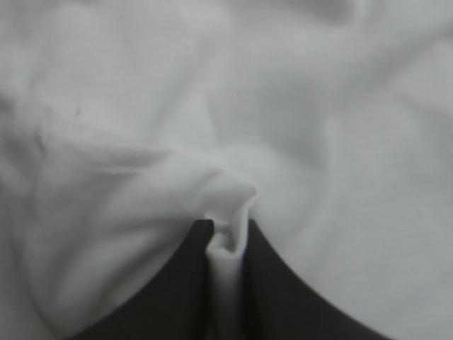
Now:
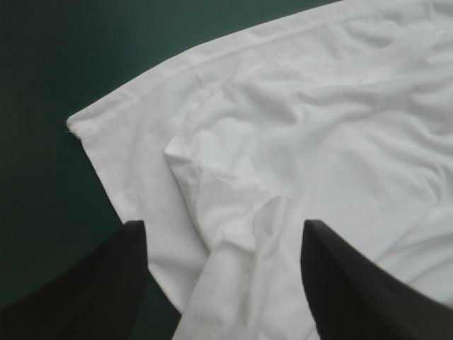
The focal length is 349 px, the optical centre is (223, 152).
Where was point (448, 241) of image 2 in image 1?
out of view
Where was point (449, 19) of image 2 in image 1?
out of view
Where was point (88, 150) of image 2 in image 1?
out of view
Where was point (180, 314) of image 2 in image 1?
out of view
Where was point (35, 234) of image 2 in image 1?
out of view
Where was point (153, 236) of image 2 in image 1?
out of view
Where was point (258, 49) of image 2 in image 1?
out of view
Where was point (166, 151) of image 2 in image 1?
out of view
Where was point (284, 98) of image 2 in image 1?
out of view
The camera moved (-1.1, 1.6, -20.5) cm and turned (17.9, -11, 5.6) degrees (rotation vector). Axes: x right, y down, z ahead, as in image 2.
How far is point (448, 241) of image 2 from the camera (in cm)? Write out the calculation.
In image 1: out of view, so can't triangulate
Estimated depth ~ 31.3 cm
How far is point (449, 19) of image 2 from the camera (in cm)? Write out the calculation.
In image 1: out of view, so can't triangulate
Estimated depth ~ 35.5 cm
